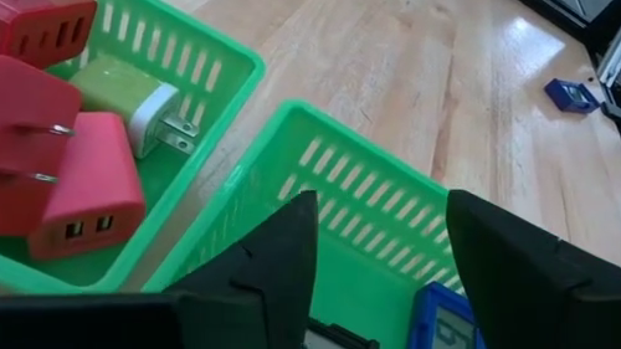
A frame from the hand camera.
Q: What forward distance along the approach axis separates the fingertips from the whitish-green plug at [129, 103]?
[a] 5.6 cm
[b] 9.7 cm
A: [a]
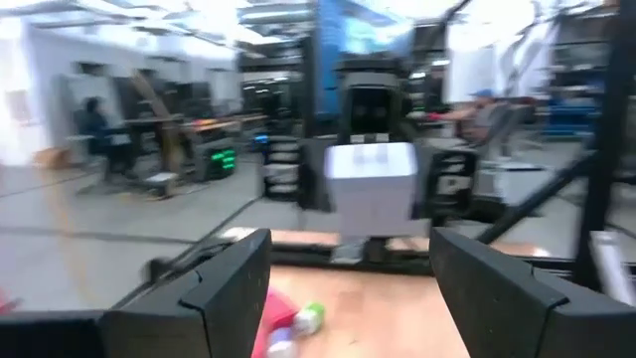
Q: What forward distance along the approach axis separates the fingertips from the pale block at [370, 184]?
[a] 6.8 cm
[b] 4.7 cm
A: [a]
